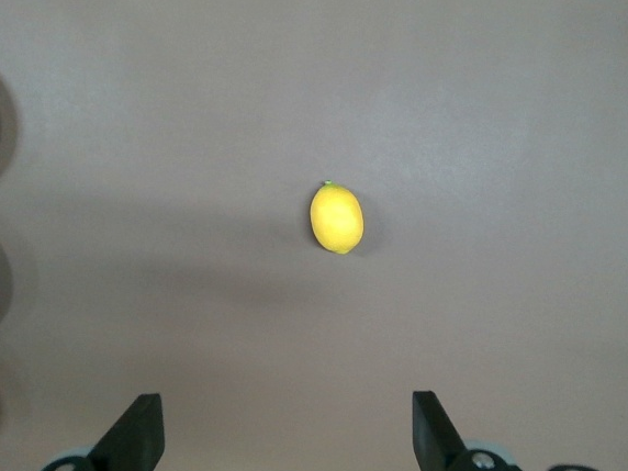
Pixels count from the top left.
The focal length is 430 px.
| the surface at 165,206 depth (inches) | 23 |
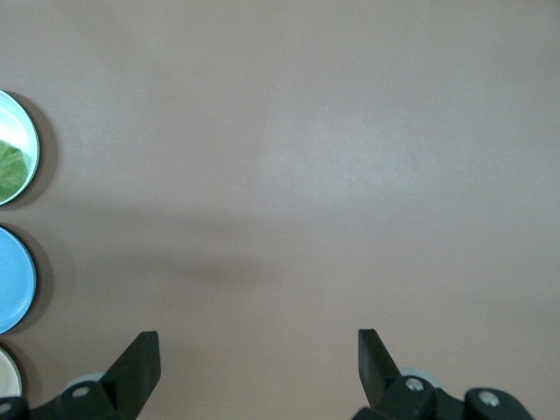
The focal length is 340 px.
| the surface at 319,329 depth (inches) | 22 |
